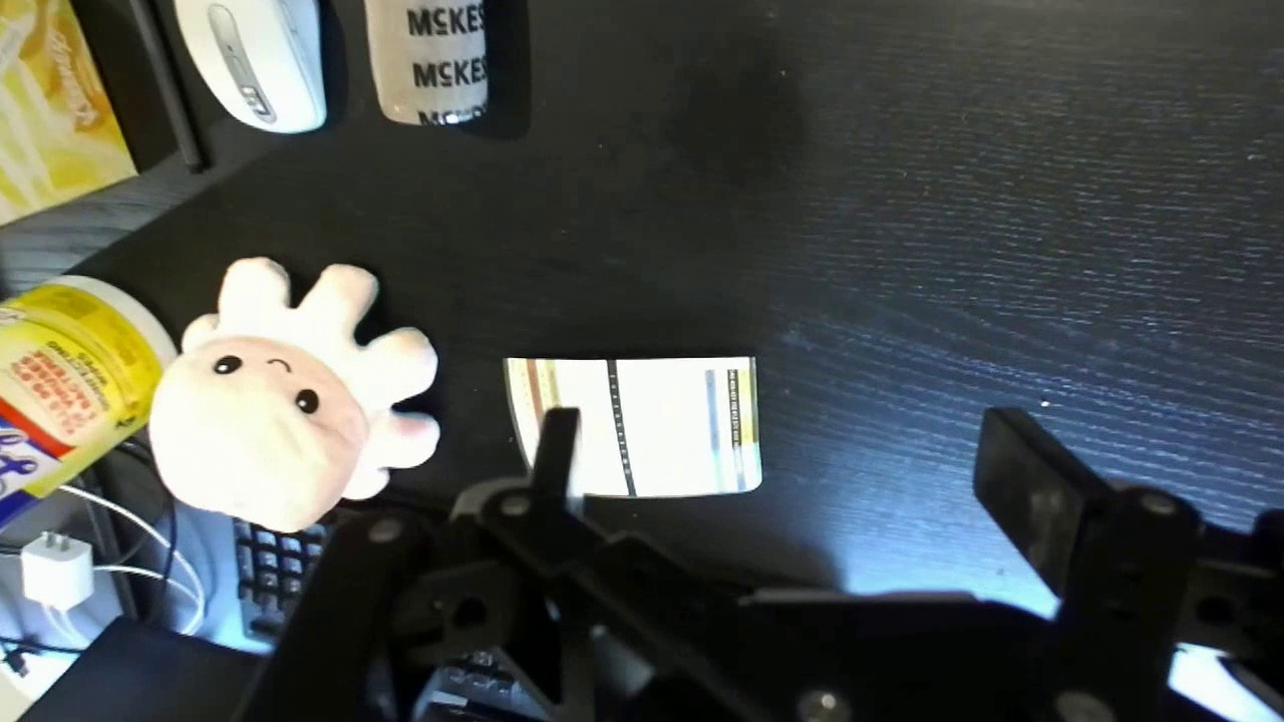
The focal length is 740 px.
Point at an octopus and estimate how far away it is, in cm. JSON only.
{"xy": [265, 431], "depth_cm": 38.6}
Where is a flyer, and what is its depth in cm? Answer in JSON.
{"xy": [668, 425], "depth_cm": 43.8}
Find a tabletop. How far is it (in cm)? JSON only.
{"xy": [682, 201], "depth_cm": 38.1}
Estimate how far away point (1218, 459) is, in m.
0.40
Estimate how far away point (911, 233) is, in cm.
36.8
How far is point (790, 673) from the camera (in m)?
0.07
